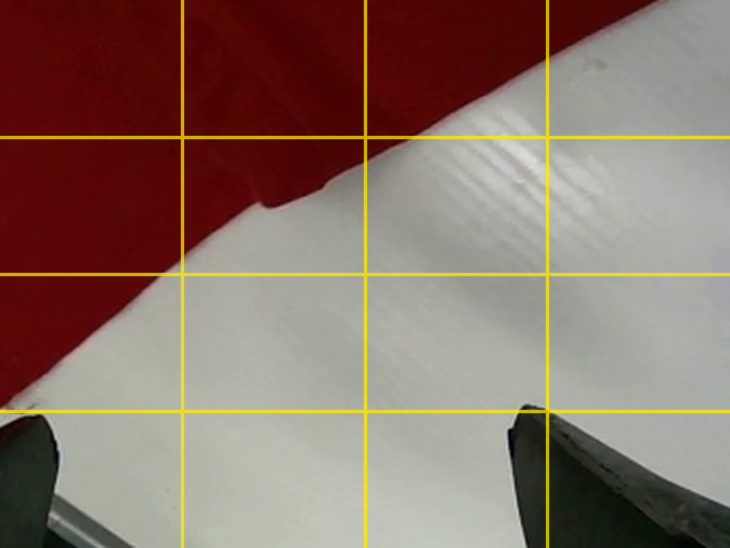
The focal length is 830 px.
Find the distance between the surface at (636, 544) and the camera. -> 3.7 in.
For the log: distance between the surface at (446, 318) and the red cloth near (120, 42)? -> 4.3 in.
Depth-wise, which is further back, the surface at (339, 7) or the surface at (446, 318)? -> The surface at (446, 318).
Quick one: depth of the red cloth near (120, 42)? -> 7.8 in.
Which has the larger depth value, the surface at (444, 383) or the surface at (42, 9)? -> The surface at (444, 383).
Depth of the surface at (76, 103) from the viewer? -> 8.3 in.
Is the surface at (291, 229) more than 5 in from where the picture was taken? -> Yep.
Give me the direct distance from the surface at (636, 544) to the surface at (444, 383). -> 5.6 in.
